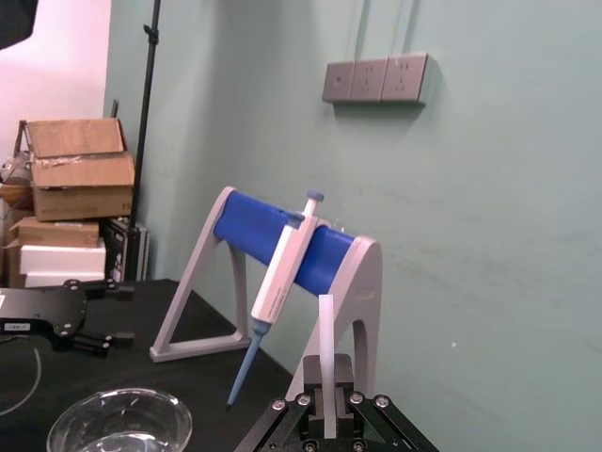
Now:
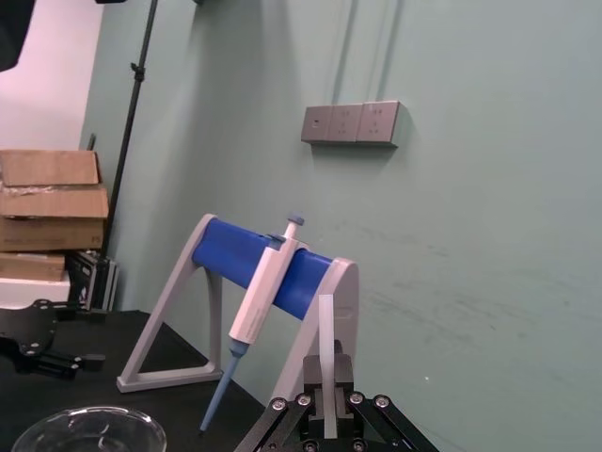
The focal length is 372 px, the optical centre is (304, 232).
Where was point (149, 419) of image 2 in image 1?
[176, 401]
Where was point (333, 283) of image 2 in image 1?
[354, 263]
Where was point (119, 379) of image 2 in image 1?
[152, 349]
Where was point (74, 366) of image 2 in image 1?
[106, 345]
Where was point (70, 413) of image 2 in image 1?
[101, 396]
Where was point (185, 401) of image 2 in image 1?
[215, 370]
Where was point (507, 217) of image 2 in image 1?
[545, 179]
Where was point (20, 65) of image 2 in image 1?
[35, 34]
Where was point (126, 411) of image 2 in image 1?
[154, 393]
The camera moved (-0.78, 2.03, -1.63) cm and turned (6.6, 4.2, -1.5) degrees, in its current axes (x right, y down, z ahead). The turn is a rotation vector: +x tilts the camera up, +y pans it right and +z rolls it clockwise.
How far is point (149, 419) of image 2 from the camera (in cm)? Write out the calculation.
In image 1: (176, 401)
Lens distortion: small
Corrected for the turn = (176, 401) rotated by (-6.6, -4.2, 1.5) degrees = (130, 458)
Parallax in y = 458 − 419 = 39 px
Pixels from centre = 458 − 232 = 226 px
Depth = (focal length × move down − pixels from centre × move ahead) ÷ parallax = (372 × 2.03 − 226 × (-1.63)) ÷ 39 = (755.16 − (-368.38)) ÷ 39 = 1123.54 ÷ 39 = 28.8 cm
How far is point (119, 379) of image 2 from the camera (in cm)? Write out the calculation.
In image 1: (152, 349)
Lens distortion: small
Corrected for the turn = (152, 349) rotated by (-6.6, -4.2, 1.5) degrees = (107, 398)
Parallax in y = 398 − 379 = 19 px
Pixels from centre = 398 − 232 = 166 px
Depth = (focal length × move down − pixels from centre × move ahead) ÷ parallax = (372 × 2.03 − 166 × (-1.63)) ÷ 19 = (755.16 − (-270.58)) ÷ 19 = 1025.74 ÷ 19 = 54.0 cm
